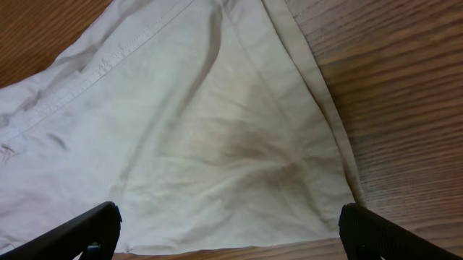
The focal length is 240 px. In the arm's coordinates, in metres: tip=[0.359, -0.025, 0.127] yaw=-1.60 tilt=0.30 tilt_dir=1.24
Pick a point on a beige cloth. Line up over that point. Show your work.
Beige cloth: at (169, 123)
Where the gripper would land: (270, 121)
Gap right in the image ~ -0.105 m
Gap up in the image ~ -0.013 m
Image right, in the arm's axes = (cos(yaw), sin(yaw)) = (cos(-1.60), sin(-1.60)) = (-0.029, -1.000)
Image up, in the arm's axes = (-sin(yaw), cos(yaw)) = (1.000, -0.029)
Move = gap right * image right + gap up * image up = -0.105 * (-0.029, -1.000) + (-0.013) * (1.000, -0.029) = (-0.010, 0.105) m
New position = tip + move = (0.359, -0.025) + (-0.010, 0.105) = (0.349, 0.080) m
Distance to move = sqrt((-0.010)**2 + 0.105**2) = 0.105 m
Lined up already (within 0.02 m)? 0.105 >= 0.02, so no
